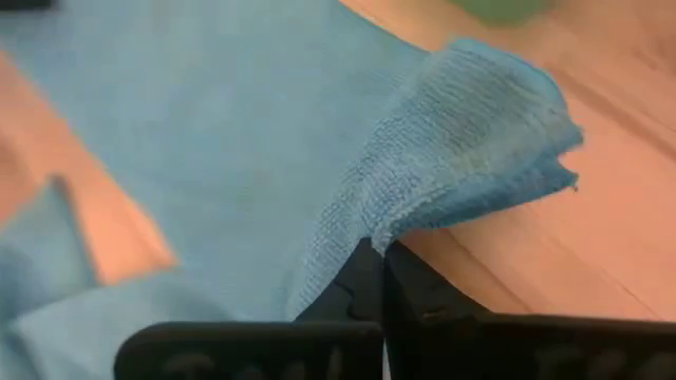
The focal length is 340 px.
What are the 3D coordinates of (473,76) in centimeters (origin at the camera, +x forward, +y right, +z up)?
(12.2, 4.8, 4.1)

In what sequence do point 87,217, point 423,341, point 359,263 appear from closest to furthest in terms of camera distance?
point 423,341
point 359,263
point 87,217

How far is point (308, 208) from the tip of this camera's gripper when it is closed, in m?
0.063

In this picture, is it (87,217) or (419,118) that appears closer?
(419,118)

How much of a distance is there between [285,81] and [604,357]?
6.80 inches

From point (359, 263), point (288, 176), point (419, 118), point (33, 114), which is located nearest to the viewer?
point (359, 263)

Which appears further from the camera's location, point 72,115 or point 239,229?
point 72,115

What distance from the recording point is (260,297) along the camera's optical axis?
167 mm

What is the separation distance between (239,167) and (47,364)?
0.150 metres

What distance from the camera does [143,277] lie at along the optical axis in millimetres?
186

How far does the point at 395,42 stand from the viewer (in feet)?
0.544

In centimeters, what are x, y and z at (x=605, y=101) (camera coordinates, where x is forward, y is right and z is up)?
(13.6, 10.7, 3.6)

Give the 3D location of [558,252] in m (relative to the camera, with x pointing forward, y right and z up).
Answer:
(0.133, 0.086, -0.024)

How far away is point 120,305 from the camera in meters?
0.180

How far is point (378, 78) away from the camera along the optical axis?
0.165m

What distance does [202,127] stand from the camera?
0.629 feet

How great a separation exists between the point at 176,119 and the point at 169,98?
1.6cm

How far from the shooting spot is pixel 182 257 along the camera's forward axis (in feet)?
0.600

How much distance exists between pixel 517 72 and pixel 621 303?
0.093 meters

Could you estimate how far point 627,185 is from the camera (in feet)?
0.426

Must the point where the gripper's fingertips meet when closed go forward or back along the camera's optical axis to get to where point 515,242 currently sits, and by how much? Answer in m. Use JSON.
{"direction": "forward", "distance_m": 0.029}

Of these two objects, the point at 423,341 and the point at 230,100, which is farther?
the point at 230,100

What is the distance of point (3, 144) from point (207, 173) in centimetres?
17.5

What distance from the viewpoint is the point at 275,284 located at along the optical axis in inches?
6.50

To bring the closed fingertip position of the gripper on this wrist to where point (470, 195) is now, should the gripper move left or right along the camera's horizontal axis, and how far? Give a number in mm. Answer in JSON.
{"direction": "right", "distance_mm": 33}

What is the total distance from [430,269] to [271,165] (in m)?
0.114

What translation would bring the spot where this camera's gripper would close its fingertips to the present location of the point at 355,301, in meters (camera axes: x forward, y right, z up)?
(-0.044, -0.008, -0.002)
